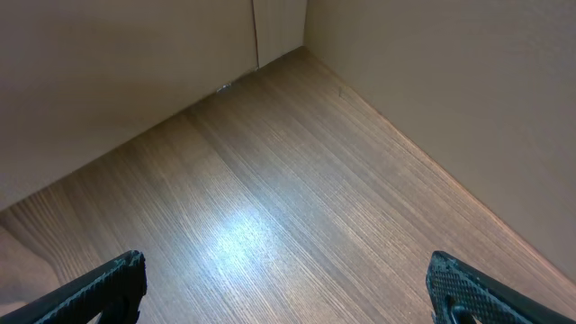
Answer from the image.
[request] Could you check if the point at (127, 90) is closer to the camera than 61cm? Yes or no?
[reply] Yes
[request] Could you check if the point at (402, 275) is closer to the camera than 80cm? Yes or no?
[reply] Yes
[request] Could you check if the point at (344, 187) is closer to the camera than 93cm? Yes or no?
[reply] Yes
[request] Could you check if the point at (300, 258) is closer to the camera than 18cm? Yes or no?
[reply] No
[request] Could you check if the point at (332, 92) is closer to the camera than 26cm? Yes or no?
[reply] No
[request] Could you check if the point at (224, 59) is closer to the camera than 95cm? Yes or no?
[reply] Yes
